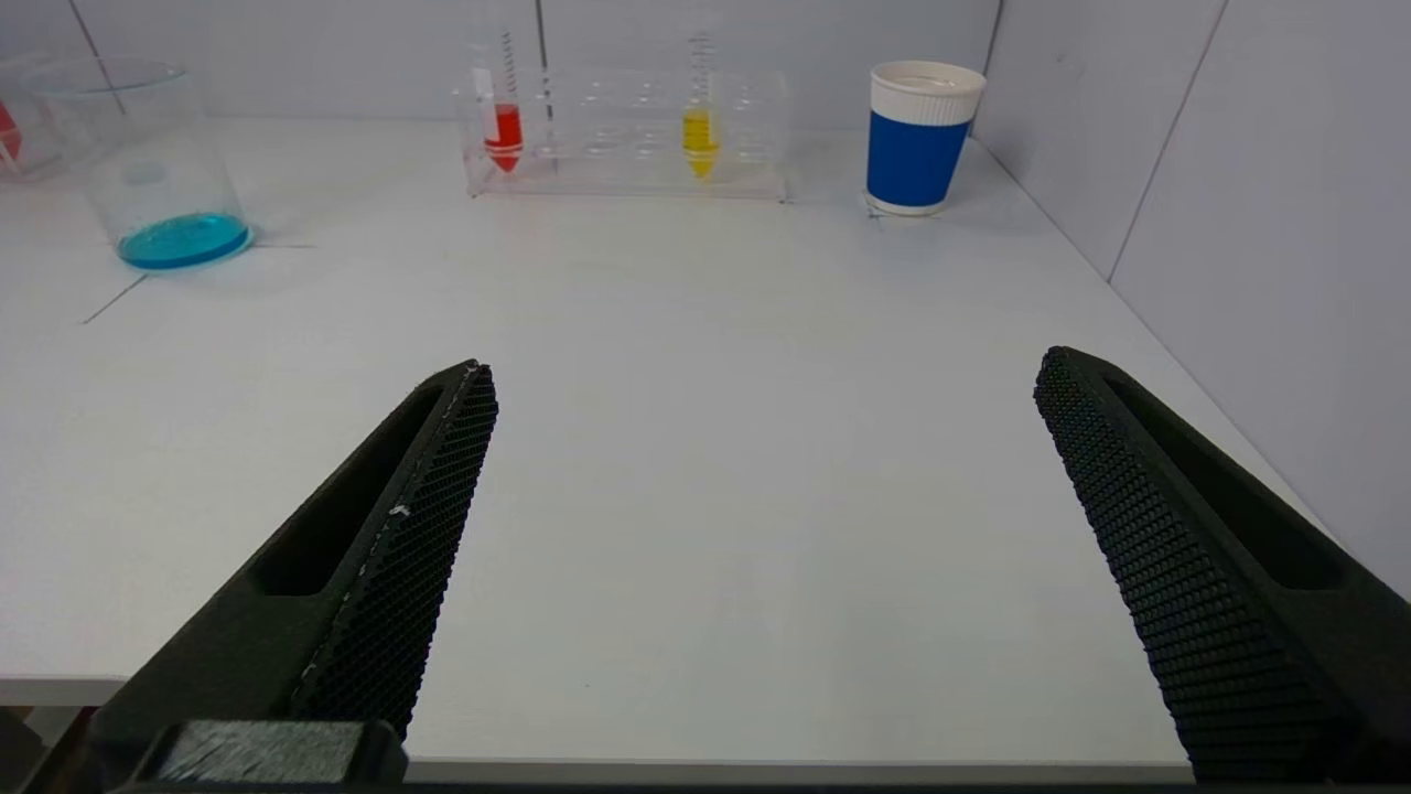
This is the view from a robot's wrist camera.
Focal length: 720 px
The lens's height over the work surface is 0.214 m.
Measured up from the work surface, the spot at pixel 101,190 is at 0.050 m.
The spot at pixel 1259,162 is 0.103 m above the work surface.
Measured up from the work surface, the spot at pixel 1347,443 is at 0.030 m.
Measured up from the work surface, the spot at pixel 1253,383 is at 0.021 m.
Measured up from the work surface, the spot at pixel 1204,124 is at 0.106 m.
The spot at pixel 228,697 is 0.152 m above the work surface.
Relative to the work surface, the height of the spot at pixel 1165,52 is 0.128 m.
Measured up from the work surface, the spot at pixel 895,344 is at 0.000 m.
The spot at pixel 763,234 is 0.000 m above the work surface.
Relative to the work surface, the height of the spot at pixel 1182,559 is 0.148 m.
